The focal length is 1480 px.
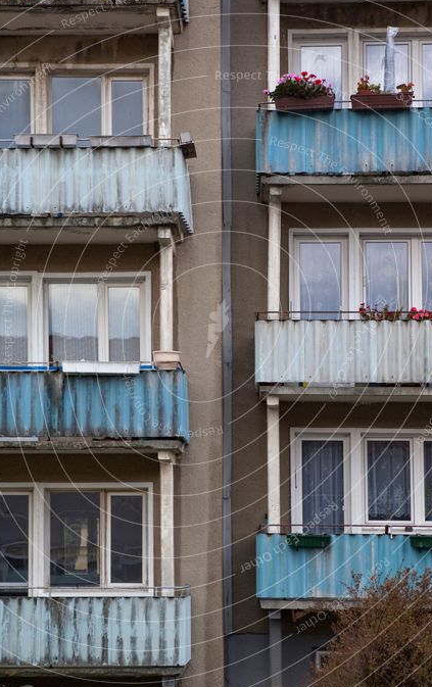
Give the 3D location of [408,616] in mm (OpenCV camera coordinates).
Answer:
(2990, 4246, 23055)

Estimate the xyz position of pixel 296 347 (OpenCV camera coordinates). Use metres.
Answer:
(1.41, 0.07, 25.84)

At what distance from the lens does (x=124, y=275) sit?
27295 mm

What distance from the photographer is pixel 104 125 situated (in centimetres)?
2785

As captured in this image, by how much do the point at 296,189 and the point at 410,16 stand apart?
4258 millimetres

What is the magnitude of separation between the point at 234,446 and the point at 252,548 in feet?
6.10

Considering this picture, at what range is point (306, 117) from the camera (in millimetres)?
26270

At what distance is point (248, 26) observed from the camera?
27.9 meters

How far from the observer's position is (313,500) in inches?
1066

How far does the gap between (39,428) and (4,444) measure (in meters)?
0.67

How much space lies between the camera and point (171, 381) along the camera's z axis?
25.3 meters

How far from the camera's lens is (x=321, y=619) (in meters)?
25.9

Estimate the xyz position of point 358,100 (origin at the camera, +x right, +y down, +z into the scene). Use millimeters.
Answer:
(2543, -4322, 26413)

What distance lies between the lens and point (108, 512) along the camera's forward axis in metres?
27.0

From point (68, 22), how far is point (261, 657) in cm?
1199

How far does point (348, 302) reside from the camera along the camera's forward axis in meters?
27.4

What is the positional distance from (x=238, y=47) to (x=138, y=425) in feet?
24.9

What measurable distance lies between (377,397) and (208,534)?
152 inches
